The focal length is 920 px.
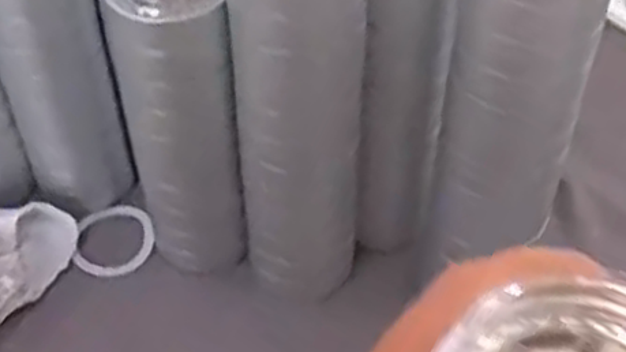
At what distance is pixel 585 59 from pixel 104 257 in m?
0.32

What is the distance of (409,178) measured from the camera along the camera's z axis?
1.732ft

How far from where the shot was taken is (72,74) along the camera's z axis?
1.757 feet

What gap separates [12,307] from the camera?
545 millimetres

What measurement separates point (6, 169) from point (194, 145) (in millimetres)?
163

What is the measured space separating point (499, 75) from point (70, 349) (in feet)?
0.95

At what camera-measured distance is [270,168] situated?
0.49 m

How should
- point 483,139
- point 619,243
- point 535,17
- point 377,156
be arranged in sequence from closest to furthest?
point 535,17, point 483,139, point 377,156, point 619,243

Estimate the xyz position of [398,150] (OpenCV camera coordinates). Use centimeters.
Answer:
(4.8, -1.4, 51.9)

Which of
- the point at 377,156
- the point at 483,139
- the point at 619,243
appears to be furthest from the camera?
the point at 619,243

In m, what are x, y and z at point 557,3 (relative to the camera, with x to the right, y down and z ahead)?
(0.101, -0.071, 0.385)

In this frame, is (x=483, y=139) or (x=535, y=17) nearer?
(x=535, y=17)

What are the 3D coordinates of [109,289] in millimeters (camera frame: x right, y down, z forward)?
(-124, 70, 564)

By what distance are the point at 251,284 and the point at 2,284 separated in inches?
5.83

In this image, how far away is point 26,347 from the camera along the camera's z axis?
0.53 metres

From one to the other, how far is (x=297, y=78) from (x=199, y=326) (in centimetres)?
17.5

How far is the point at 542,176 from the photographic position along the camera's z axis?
0.47 meters

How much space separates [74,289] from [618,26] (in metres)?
0.44

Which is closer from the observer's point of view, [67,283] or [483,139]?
[483,139]

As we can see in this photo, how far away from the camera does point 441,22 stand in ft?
1.51

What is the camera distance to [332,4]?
416 mm

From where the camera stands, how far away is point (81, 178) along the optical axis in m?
0.58

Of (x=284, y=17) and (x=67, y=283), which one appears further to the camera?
(x=67, y=283)
